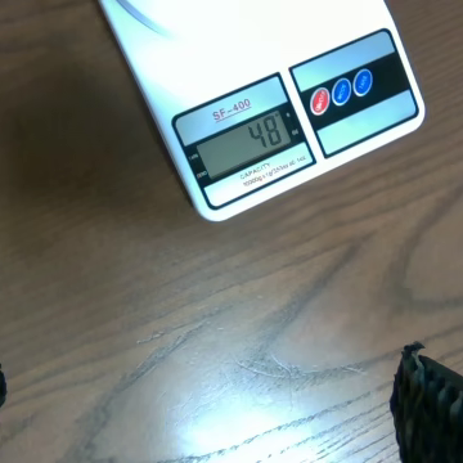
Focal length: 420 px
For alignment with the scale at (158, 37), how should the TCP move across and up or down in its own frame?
It's 0.9in to the left and 2.6in up in the gripper's frame.

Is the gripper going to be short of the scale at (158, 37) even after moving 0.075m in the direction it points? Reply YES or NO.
YES

